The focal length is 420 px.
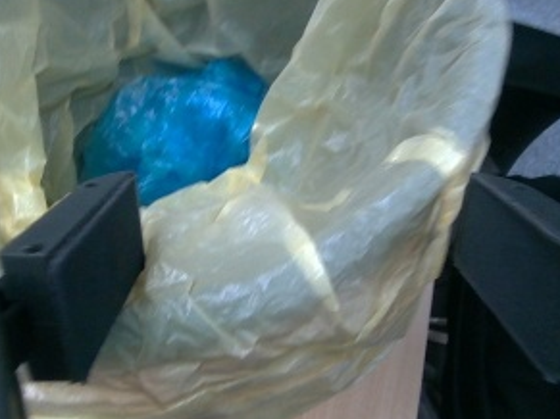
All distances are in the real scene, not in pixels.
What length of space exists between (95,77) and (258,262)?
21.1 cm

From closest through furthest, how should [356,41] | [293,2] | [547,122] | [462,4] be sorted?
[462,4], [356,41], [293,2], [547,122]

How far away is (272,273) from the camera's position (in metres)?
0.106

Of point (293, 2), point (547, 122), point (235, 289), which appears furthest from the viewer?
point (547, 122)

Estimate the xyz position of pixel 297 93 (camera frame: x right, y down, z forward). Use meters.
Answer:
(0.008, -0.054, 0.194)

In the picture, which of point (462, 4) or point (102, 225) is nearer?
point (102, 225)

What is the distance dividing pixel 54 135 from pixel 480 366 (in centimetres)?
35.8

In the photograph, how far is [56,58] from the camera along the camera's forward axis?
236 mm

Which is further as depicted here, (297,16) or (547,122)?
(547,122)

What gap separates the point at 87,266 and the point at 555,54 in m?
0.506

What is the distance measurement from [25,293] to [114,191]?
0.093 feet

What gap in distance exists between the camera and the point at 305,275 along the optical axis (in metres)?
0.106

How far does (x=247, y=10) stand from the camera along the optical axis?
23.4 cm

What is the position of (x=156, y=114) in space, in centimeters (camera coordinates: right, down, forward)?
(-7.9, -6.1, 26.7)

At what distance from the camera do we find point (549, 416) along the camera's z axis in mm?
320

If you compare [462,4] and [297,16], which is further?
[297,16]

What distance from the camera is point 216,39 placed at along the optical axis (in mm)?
257

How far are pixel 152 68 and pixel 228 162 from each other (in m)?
0.085

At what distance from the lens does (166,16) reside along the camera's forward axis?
258 mm

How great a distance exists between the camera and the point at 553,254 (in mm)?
75

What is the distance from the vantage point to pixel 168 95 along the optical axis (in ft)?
0.884

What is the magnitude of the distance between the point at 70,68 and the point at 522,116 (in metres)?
0.441

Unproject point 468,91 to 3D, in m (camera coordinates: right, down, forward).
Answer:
(0.052, -0.033, 0.115)
